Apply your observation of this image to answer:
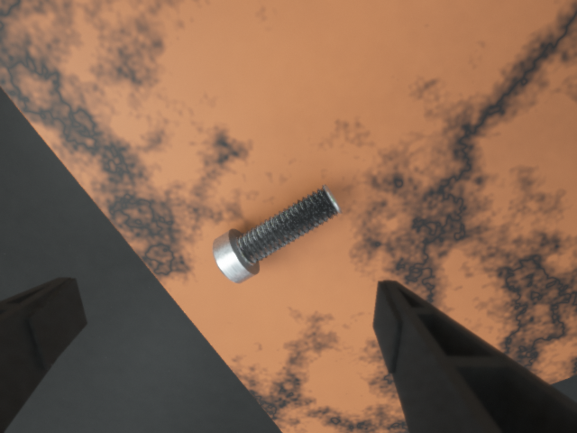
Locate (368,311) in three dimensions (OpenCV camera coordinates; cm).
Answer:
(5.6, 6.6, 23.2)

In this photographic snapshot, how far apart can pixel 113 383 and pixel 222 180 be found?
1373 mm

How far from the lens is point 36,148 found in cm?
92.3

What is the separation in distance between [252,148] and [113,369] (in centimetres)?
133.9

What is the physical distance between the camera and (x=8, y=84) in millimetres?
179

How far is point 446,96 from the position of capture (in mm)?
180

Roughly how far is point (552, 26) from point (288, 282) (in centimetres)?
20.1

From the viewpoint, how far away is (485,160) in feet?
0.632

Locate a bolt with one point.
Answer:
[271,234]

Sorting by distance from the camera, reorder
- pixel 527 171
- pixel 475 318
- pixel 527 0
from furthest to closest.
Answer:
1. pixel 475 318
2. pixel 527 171
3. pixel 527 0

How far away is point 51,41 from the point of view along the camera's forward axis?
6.76 inches

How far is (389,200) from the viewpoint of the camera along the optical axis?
0.202m

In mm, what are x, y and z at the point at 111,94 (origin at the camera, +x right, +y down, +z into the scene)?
(-96, -67, 181)

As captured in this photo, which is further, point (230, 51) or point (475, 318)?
point (475, 318)

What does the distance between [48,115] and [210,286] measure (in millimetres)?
138

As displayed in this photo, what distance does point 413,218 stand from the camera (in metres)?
0.206

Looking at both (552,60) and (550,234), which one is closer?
(552,60)

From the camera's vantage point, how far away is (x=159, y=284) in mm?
1082
